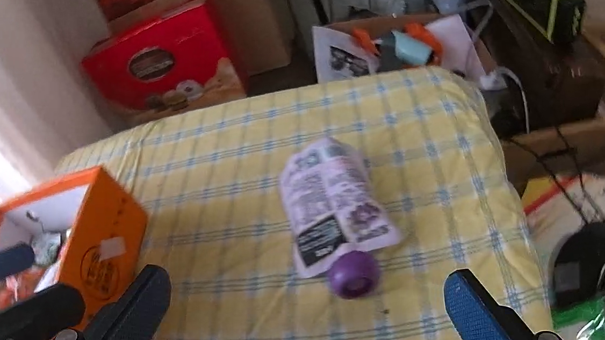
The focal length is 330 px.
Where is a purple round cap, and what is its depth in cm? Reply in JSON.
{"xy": [353, 275], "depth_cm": 18.4}
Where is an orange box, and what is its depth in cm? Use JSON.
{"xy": [87, 202], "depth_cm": 21.7}
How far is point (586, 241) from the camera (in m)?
0.297
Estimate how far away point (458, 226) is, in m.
0.213
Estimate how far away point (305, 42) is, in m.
0.927
